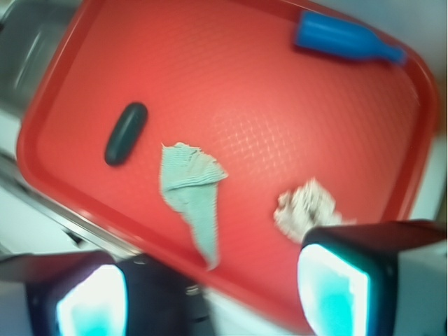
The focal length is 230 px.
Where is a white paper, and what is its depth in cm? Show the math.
Position in the image: (306, 207)
Edges: (278, 228), (334, 200)
Apparent span = √((334 − 278)² + (228 − 200)²) = 63 px
True span ≈ 6.5 cm
Distance from the camera = focal length × true span / apparent span = 230 × 6.5 / 63 = 23.7 cm
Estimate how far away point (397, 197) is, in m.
0.23
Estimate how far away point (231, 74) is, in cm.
26.0
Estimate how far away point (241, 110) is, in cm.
25.6
